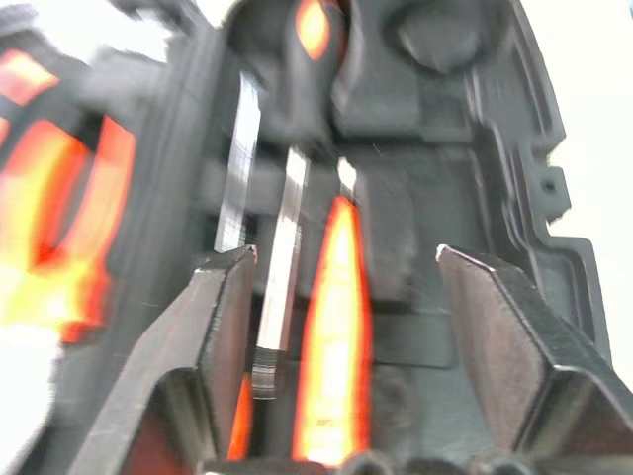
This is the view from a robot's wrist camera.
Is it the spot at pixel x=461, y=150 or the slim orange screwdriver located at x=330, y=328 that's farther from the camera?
The spot at pixel x=461, y=150
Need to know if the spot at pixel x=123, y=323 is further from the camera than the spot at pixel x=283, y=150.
Nope
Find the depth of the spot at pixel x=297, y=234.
14.6 centimetres
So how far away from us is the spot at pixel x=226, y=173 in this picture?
16.0 centimetres
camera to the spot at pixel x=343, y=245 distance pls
13.7 centimetres
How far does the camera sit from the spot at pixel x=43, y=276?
14.4 centimetres
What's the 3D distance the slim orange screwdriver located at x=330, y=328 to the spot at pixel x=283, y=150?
7.8 centimetres
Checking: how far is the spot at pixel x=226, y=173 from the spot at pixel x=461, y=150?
9.8 centimetres
